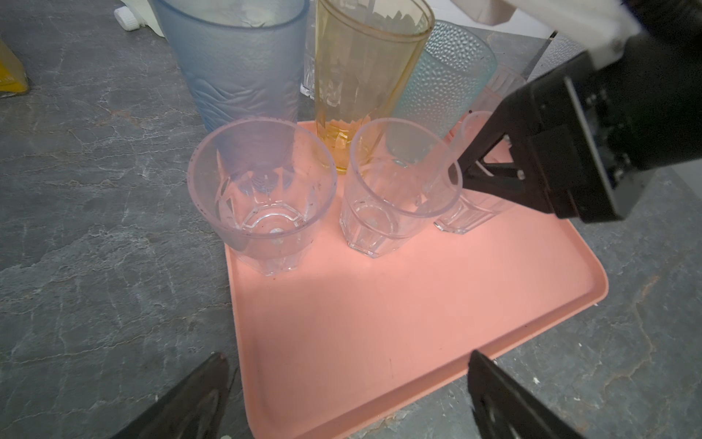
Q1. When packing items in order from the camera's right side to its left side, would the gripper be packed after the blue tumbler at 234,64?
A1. No

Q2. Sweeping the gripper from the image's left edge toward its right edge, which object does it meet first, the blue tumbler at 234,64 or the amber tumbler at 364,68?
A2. The blue tumbler

